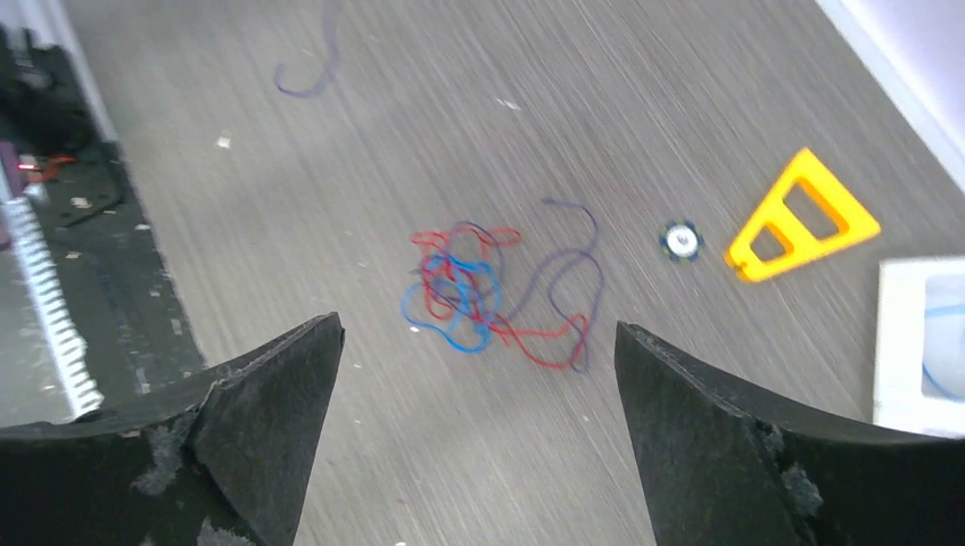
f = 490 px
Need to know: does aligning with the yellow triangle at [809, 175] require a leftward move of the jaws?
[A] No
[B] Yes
A
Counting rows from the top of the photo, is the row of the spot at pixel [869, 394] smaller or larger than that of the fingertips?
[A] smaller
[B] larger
B
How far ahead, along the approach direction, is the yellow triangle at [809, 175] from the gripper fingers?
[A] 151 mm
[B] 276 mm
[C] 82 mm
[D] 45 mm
B
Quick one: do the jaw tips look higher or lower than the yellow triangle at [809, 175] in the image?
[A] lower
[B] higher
A
